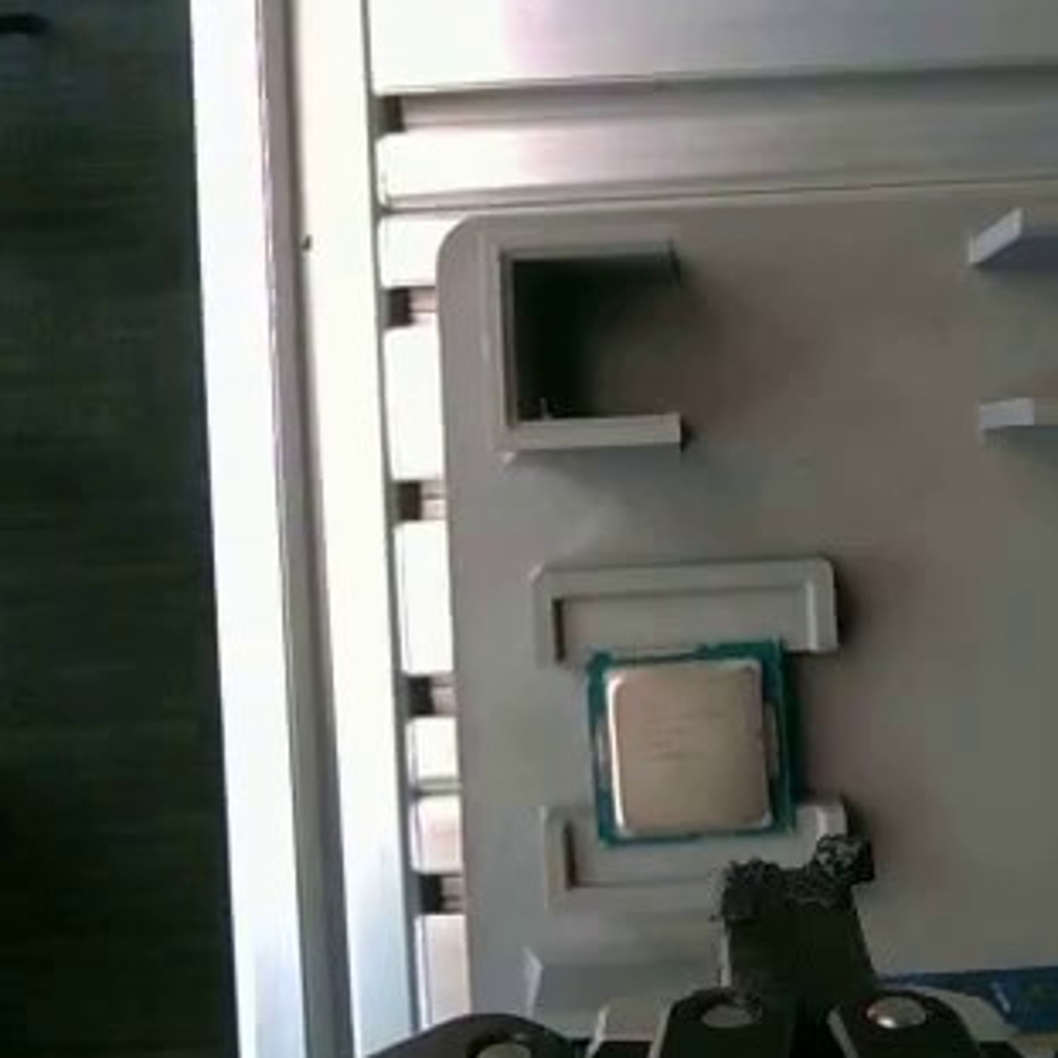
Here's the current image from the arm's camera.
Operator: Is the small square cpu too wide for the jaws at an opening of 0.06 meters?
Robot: no
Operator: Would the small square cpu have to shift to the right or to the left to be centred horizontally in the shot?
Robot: left
